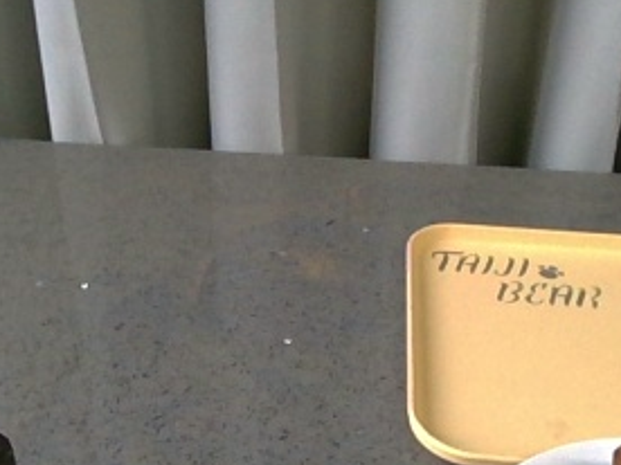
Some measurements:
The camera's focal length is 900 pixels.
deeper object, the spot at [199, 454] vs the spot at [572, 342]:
the spot at [572, 342]
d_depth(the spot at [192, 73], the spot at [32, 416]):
28.4 cm
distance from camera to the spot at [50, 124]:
77.1 cm
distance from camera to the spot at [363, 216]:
65.2 cm
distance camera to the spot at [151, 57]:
71.5 cm
